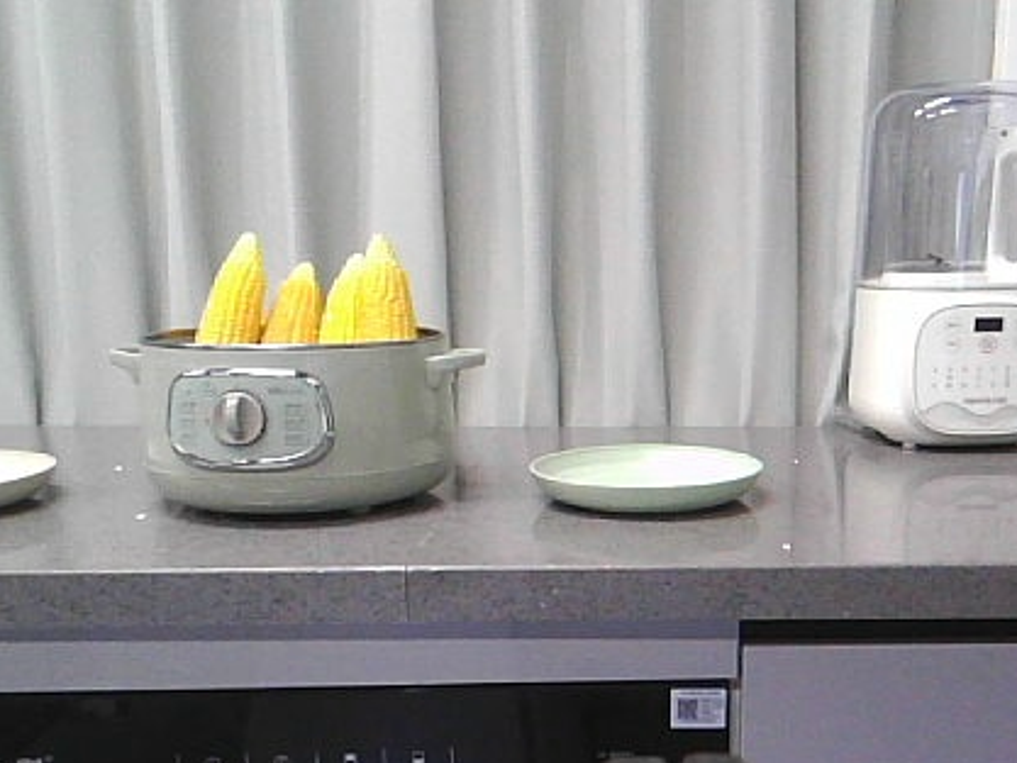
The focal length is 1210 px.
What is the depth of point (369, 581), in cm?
80.2
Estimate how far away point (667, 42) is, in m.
1.324
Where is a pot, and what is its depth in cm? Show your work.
Position in the image: (274, 425)
Opposite edges: (142, 421), (454, 421)
Span in pixels = 454 − 142 = 312 px
Physical span ≈ 23.2 cm
Depth = focal length × physical span ÷ span in pixels = 1210 × 23.2 ÷ 312 = 90.0 cm
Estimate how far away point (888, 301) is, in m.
1.237
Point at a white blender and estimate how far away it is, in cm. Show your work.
Position in the image: (957, 296)
Opposite edges: (952, 443), (959, 87)
Span in pixels = √((959 − 952)² + (443 − 87)²) = 356 px
Physical span ≈ 35.6 cm
Depth = focal length × physical span ÷ span in pixels = 1210 × 35.6 ÷ 356 = 121.0 cm
